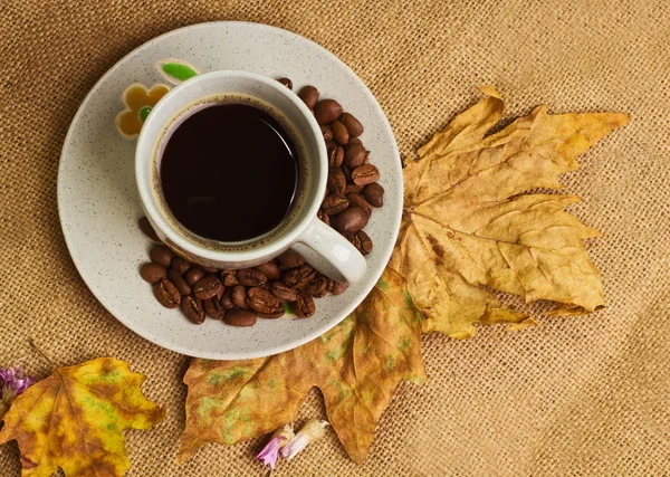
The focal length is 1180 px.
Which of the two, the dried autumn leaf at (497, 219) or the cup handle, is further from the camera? The dried autumn leaf
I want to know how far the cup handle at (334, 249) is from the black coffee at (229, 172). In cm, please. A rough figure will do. Roughly 6 centimeters
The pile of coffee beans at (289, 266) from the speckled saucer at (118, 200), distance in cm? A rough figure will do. Roughly 8 centimeters
